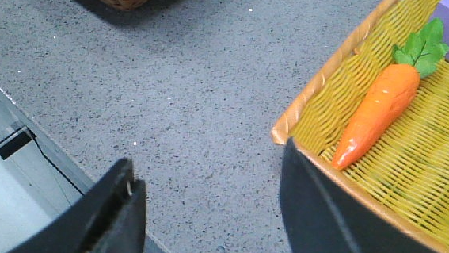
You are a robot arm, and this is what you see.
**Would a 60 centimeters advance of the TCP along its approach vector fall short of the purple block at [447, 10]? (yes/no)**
no

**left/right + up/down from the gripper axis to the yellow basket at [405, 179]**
To center the yellow basket at [405, 179] on the tool axis, the gripper moves 17.6 centimeters right and 13.8 centimeters down.

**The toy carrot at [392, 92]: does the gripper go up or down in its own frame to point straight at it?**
In the tool frame, the vertical direction toward the toy carrot at [392, 92] is down.

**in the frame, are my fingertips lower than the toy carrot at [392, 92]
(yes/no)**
Yes.

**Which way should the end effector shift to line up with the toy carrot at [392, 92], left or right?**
The lateral correction needed for the toy carrot at [392, 92] is to the right.

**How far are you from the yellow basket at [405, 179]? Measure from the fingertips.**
The distance from the fingertips to the yellow basket at [405, 179] is 30.1 centimeters.

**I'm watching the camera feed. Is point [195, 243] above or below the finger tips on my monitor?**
In the photo, point [195, 243] is below the finger tips.

